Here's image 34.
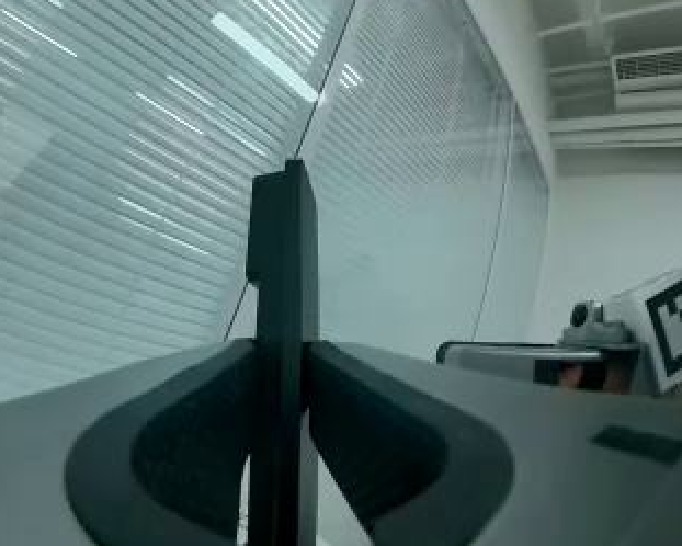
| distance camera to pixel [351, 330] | 77.1 cm |
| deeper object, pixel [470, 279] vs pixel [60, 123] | pixel [470, 279] |
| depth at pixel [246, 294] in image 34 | 50.3 cm |
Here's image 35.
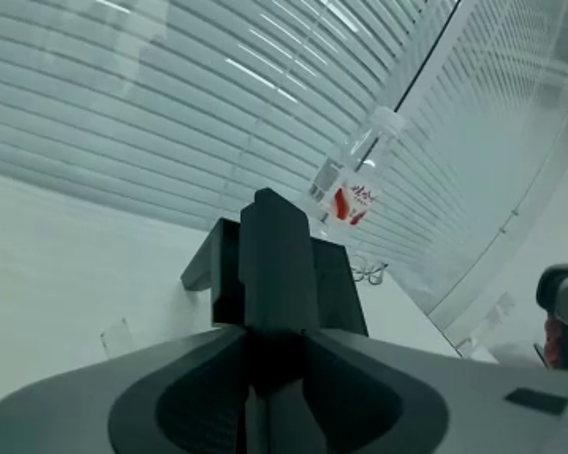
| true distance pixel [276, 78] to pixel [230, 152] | 10.7 cm |
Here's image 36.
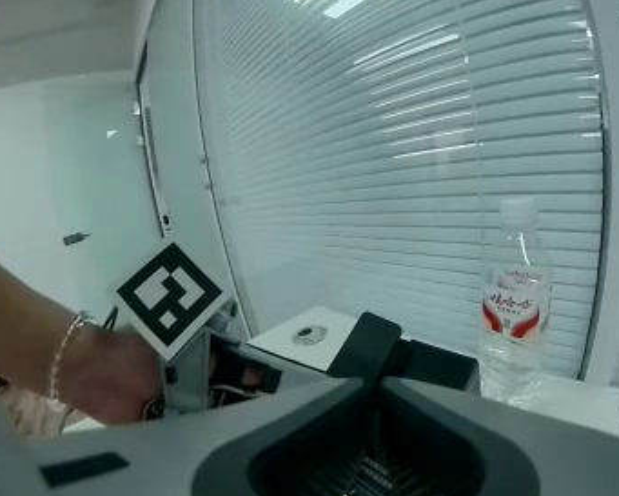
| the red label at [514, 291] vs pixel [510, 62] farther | pixel [510, 62] |
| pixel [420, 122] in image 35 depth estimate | 37.9 cm |
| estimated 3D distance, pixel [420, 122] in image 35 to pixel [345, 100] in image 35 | 17.4 cm |
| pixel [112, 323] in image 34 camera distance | 39.7 cm |
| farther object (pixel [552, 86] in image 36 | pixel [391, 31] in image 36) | pixel [391, 31] in image 36 |
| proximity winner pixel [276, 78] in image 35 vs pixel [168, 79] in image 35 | pixel [168, 79] in image 35 |
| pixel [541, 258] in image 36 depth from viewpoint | 16.9 cm |
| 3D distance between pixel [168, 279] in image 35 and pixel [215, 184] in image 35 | 13.8 cm |
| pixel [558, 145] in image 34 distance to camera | 214.9 cm |
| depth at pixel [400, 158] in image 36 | 38.3 cm |
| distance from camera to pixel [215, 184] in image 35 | 30.2 cm |
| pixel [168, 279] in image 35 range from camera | 22.5 cm |
